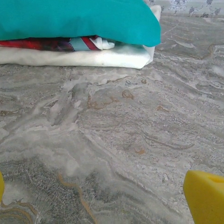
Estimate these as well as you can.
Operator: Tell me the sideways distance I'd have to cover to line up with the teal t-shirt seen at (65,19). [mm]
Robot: left 32 millimeters
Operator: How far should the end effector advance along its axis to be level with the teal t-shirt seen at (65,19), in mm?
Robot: 166 millimeters
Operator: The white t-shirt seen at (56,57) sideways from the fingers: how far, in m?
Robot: left 0.048 meters
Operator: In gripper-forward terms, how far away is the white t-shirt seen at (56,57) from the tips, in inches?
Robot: 7.0 inches
